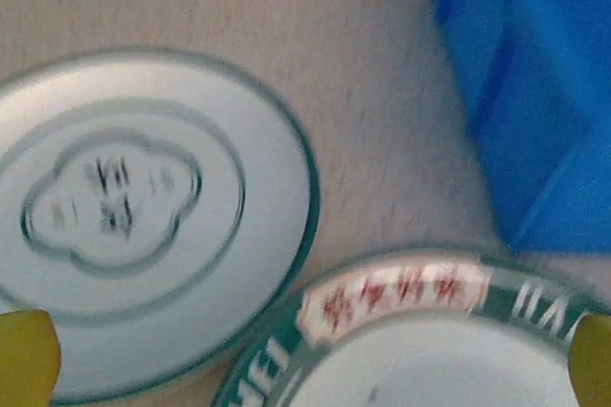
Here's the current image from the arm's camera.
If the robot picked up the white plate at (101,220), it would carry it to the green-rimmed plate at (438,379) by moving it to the right in the frame.
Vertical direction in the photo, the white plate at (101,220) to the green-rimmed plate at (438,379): down.
